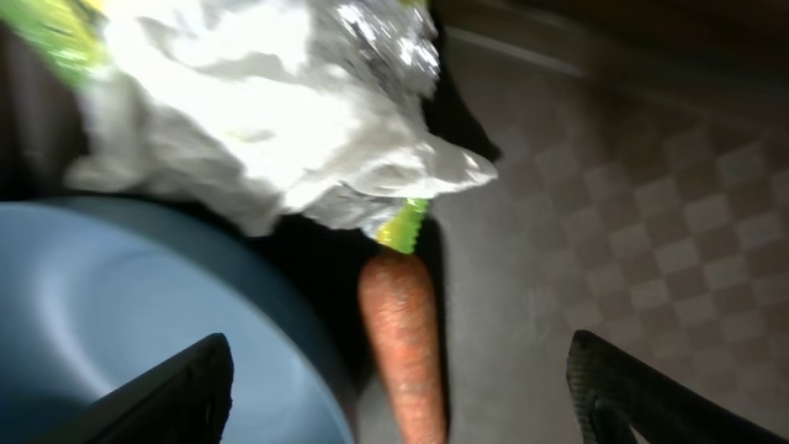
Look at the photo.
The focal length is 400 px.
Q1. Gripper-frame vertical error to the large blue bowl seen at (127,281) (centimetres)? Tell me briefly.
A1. Move 3.5 centimetres down.

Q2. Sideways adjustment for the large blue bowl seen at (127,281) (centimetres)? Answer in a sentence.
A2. To be in line with the large blue bowl seen at (127,281), the fingertips should slide 12.7 centimetres left.

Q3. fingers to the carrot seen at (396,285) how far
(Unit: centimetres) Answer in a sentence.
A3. The gap from the gripper tips to the carrot seen at (396,285) is around 4.6 centimetres.

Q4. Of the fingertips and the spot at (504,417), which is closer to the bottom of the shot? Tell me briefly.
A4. The spot at (504,417) is closer to the bottom edge than the fingertips.

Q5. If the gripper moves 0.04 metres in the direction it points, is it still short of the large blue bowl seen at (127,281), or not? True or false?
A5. True.

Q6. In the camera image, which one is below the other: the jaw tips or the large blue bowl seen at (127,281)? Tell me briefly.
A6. The jaw tips appear below the large blue bowl seen at (127,281) in the camera image.

